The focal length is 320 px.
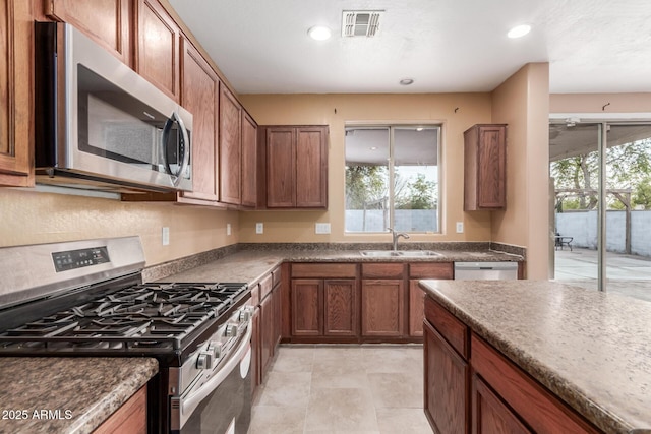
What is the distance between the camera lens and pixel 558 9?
86.2 inches

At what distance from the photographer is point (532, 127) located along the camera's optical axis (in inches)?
115

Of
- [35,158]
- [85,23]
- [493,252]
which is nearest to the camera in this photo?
[35,158]

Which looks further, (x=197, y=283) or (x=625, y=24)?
(x=625, y=24)

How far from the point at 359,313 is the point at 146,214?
2059mm

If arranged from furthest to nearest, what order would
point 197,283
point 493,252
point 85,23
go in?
1. point 493,252
2. point 197,283
3. point 85,23

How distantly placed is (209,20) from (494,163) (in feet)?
9.50

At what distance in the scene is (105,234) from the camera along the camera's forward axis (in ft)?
5.21

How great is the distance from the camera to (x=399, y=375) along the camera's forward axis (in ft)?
8.30

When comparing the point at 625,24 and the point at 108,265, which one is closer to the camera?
the point at 108,265

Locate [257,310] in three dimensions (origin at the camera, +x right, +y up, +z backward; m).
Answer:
(-0.45, -0.63, -2.13)

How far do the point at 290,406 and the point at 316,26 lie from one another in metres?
2.70

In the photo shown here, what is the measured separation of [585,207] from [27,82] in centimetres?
463

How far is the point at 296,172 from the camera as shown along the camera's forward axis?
3410 mm

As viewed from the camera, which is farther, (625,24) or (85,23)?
(625,24)

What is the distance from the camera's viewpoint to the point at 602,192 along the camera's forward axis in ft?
11.8

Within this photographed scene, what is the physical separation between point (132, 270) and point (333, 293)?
183 cm

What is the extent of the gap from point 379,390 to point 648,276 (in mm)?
3591

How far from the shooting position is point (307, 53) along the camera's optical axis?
2.74m

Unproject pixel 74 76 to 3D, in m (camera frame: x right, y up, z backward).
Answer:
(-0.74, 0.41, -0.93)

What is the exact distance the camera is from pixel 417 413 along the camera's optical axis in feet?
6.74

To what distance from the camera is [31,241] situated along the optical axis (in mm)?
1202

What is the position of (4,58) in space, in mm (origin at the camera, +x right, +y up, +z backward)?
(-805, 398, -796)
